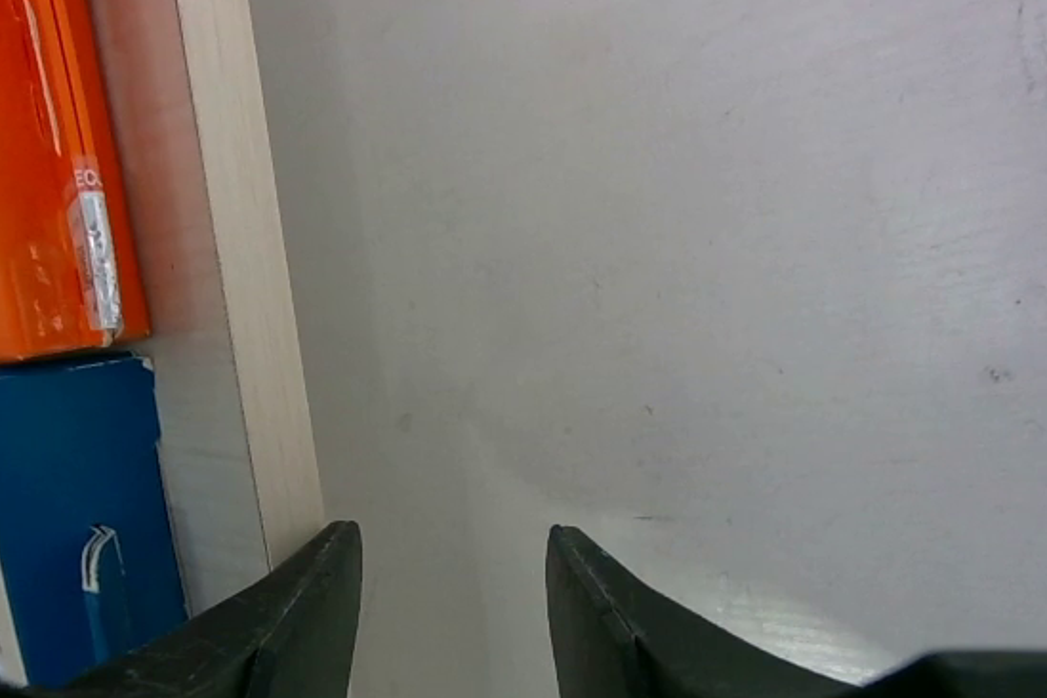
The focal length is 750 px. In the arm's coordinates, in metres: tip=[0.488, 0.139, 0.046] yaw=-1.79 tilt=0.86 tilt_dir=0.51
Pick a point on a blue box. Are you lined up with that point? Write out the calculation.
Blue box: at (10, 546)
Going straight down, the gripper lands at: (535, 481)
Error right in the image ≈ -0.033 m
Error up in the image ≈ 0.010 m (measured in the arm's xy plane; from this camera angle, the point appears below the landing spot)
Image right, in the arm's axes = (cos(yaw), sin(yaw)) = (cos(-1.79), sin(-1.79)) = (-0.217, -0.976)
Image up, in the arm's axes = (-sin(yaw), cos(yaw)) = (0.976, -0.217)
Move = error right × image right + error up × image up = -0.033 × (-0.217, -0.976) + 0.010 × (0.976, -0.217) = (0.017, 0.030) m
New position = tip + move = (0.488, 0.139) + (0.017, 0.030) = (0.505, 0.169) m
Length of the move = √(0.017² + 0.030²) = 0.034 m
Lined up (within 0.02 m)? 0.034 ≥ 0.02, so no
